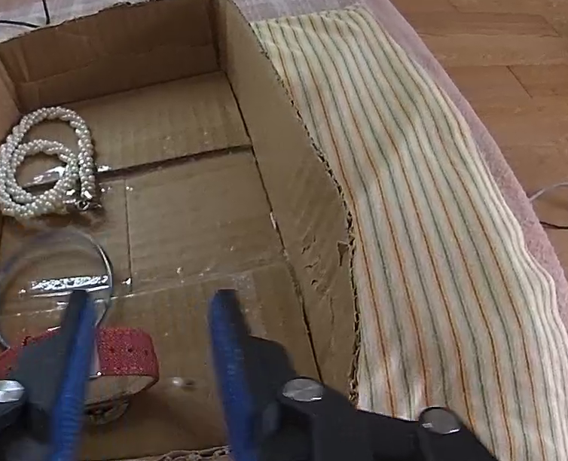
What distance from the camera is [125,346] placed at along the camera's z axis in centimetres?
15.0

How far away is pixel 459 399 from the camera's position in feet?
0.643

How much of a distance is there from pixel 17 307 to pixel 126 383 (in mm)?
92

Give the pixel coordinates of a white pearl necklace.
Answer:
(41,173)

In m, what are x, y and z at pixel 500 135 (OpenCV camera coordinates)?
(0.408, -0.157, 0.776)

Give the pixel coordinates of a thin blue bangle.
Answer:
[49,278]

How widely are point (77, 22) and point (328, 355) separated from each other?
24.8cm

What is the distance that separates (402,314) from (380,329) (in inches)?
0.54

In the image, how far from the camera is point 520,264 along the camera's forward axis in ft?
0.765

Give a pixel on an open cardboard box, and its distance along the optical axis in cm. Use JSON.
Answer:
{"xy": [319, 203], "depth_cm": 19.2}

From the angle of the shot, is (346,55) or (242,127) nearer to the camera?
(242,127)

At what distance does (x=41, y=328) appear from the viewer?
0.196 metres

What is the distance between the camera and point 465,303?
0.721 ft

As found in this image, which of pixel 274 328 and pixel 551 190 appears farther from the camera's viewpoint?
pixel 551 190

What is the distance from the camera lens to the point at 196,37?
288mm

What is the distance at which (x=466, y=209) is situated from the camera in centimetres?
25.1

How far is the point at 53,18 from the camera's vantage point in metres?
0.380

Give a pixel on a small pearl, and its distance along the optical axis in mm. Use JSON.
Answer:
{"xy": [181, 383], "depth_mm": 188}

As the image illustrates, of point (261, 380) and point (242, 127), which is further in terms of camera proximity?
point (242, 127)

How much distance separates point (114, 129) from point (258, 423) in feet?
0.804

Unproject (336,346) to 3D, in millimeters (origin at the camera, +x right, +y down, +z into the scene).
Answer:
(21, 43, 170)

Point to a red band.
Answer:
[124, 352]
